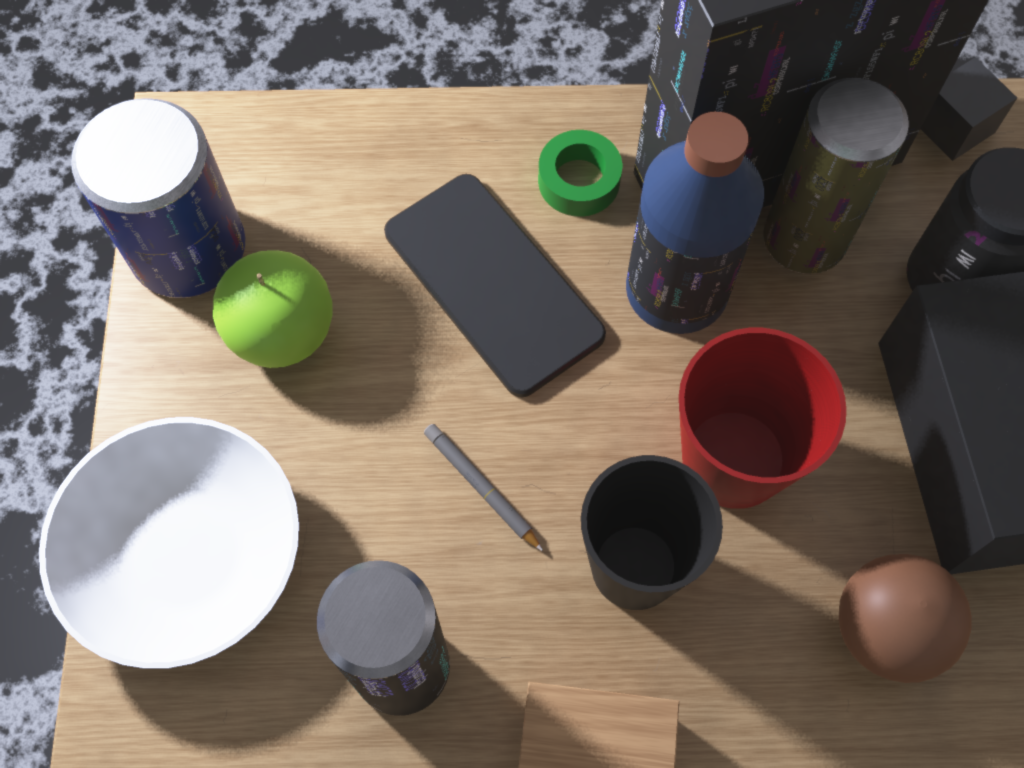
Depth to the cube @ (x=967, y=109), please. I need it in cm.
roughly 74.9 cm

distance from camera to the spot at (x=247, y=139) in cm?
roughly 78.8 cm

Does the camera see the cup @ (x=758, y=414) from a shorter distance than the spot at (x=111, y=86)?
yes

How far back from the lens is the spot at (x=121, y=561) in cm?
roughly 67.6 cm

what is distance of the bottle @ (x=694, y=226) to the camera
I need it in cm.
roughly 62.4 cm

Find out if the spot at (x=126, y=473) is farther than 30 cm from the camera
yes

